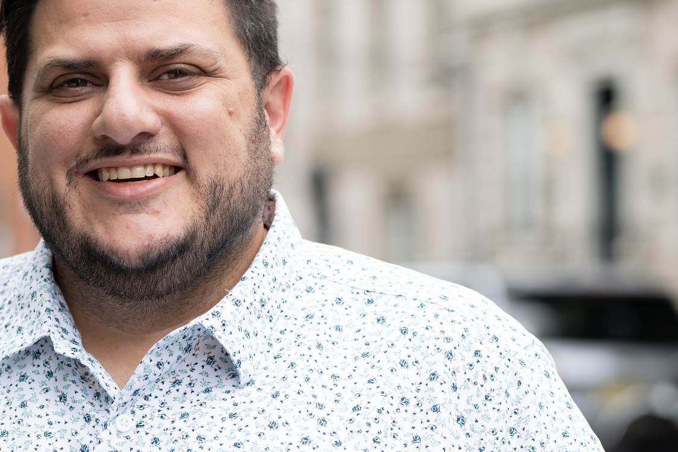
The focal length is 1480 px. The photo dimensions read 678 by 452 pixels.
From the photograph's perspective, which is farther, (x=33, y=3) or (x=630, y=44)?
(x=630, y=44)

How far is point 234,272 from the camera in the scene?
232 centimetres

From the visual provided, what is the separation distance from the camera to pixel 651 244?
22.6 metres

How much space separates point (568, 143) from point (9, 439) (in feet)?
75.3

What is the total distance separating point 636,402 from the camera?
31.8 ft

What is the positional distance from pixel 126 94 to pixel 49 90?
0.15m

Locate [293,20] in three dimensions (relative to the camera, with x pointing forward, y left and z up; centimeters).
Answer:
(3324, 102, 462)

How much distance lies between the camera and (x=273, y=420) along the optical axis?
2.08 m

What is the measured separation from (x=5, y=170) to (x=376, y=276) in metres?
38.9

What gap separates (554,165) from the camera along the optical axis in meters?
25.0

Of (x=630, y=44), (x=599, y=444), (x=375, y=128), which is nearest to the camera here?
(x=599, y=444)

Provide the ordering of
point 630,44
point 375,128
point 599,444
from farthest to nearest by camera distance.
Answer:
1. point 375,128
2. point 630,44
3. point 599,444

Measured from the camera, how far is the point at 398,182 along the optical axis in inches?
1181

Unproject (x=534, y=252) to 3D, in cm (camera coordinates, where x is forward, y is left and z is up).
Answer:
(2517, -330, -45)

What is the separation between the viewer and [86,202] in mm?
2245

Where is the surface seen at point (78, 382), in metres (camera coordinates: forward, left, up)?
(2.20, 0.39, -0.23)

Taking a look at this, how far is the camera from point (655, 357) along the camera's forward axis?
10.1 m

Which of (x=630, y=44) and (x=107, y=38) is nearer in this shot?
(x=107, y=38)

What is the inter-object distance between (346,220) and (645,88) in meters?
10.1

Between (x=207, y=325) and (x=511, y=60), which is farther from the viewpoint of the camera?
(x=511, y=60)

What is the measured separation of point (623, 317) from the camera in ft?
34.0

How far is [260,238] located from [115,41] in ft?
1.33

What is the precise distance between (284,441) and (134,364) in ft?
1.01
